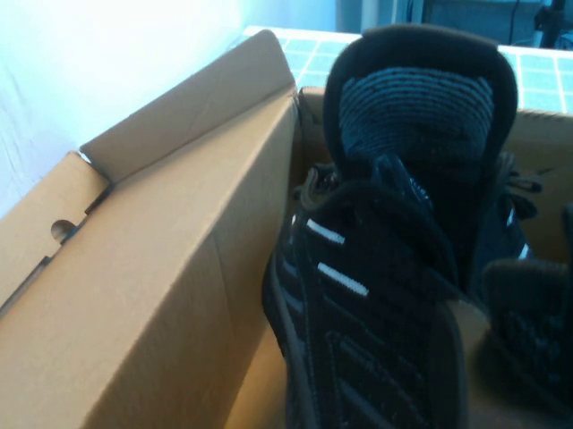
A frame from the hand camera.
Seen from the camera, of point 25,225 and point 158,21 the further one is point 158,21.
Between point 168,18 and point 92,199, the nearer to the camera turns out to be point 92,199.
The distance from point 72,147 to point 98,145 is 0.02 metres.
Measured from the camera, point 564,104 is 0.52 metres away.
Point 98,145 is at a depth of 0.43 metres.
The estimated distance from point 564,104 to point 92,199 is 0.44 metres.
